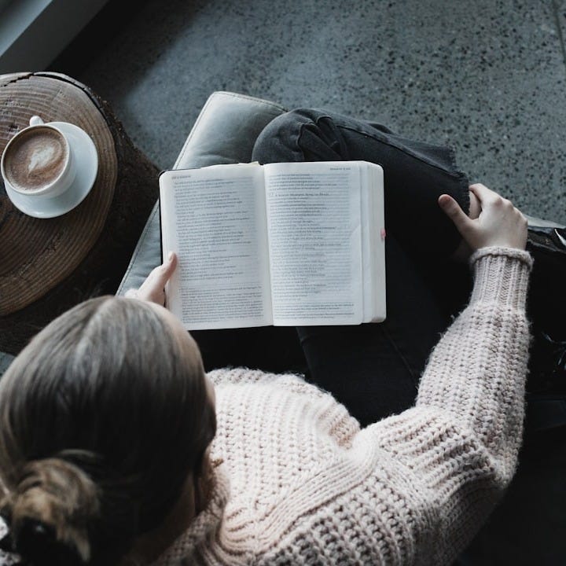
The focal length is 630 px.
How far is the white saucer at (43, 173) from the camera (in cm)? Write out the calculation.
Edge pixels: (38, 116), (38, 218)
Real size ≈ 16.7 cm
Size in pixels = 218 - 116 = 102 px
Depth = focal length · real size / size in pixels = 630 · 16.7 / 102 = 103.1 cm
